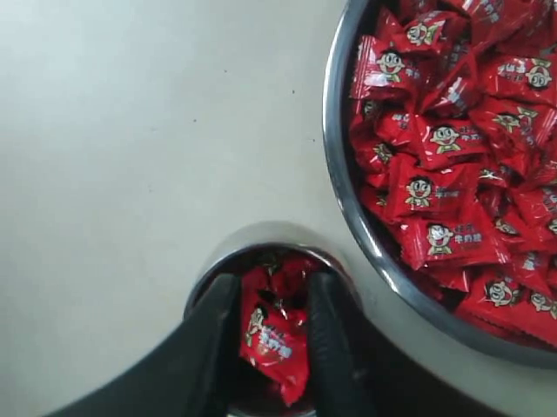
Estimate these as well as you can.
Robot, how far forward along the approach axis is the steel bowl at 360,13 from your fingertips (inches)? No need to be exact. 4 in
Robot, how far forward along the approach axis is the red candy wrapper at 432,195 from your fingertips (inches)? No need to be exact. 3 in
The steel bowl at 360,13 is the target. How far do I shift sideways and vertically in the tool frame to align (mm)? right 40 mm and up 79 mm
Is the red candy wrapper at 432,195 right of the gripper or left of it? right
